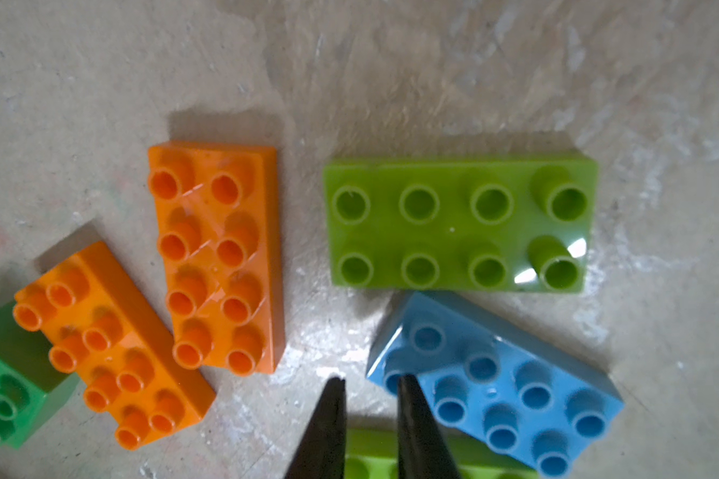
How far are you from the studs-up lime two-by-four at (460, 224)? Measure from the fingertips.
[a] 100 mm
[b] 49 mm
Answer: [b]
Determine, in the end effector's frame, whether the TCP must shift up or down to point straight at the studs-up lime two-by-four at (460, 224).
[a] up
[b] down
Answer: [a]
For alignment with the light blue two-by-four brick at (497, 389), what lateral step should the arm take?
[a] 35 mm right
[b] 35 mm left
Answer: [a]
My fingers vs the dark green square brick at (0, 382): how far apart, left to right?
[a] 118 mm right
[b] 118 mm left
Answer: [b]
